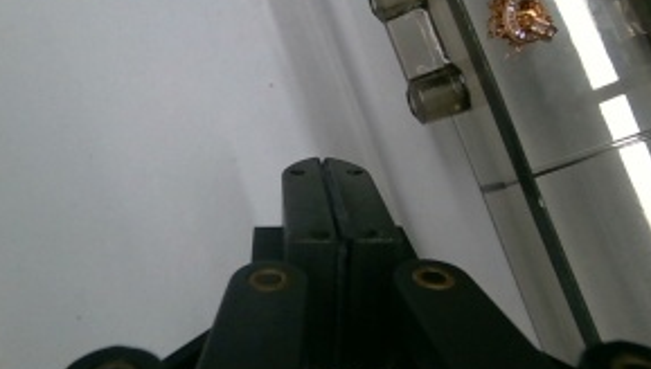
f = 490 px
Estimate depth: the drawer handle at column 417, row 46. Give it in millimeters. 108 mm
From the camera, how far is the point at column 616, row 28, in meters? 0.161 m
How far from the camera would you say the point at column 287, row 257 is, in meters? 0.077 m
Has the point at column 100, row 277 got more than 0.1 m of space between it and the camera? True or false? true
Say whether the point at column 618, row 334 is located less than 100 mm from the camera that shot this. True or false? false
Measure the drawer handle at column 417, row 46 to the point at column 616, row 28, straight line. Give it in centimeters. 9.1 cm
